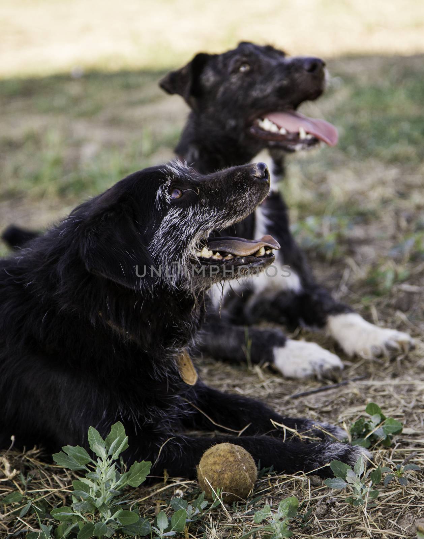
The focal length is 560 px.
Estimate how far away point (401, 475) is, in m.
2.156
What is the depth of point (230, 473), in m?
2.164
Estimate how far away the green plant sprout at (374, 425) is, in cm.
247.7
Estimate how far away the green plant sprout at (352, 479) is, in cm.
207.2
